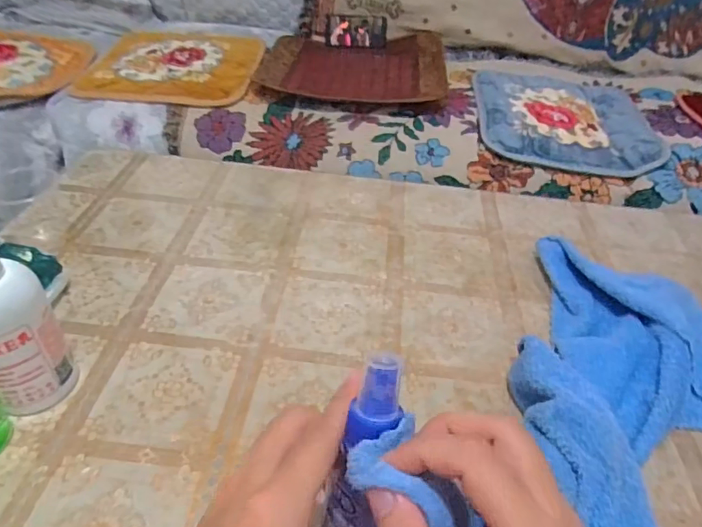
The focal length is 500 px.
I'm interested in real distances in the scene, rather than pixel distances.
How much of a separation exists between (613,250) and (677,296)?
125 millimetres

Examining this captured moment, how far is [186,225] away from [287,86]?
0.64 metres

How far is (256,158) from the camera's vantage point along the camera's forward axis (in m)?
1.01

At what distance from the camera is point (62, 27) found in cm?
128.5

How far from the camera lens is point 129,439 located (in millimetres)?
381

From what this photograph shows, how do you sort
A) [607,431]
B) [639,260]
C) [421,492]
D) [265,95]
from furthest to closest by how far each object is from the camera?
[265,95] > [639,260] > [607,431] > [421,492]

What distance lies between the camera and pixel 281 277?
52.5 centimetres

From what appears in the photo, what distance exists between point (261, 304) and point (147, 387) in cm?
13.0

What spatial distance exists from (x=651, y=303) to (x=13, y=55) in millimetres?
1346

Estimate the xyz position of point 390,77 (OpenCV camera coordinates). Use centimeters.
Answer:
(9.1, -42.8, 115.5)

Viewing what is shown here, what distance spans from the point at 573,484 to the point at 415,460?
0.571ft

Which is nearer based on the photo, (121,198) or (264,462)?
(264,462)

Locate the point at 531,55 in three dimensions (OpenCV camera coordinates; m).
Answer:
(0.457, -0.527, 1.273)

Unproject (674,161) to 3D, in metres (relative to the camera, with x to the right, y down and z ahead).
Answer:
(0.620, -0.195, 0.965)

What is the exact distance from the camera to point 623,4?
1.19m

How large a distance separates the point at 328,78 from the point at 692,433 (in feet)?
3.24

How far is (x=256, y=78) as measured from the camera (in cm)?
112.2

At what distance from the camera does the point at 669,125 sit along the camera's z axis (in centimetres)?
105.4

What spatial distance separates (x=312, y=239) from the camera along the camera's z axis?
573 millimetres

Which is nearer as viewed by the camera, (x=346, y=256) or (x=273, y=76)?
(x=346, y=256)

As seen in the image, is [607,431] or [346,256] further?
[346,256]

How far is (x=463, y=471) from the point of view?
19.8cm

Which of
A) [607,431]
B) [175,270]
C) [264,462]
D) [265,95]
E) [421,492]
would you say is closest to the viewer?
[421,492]
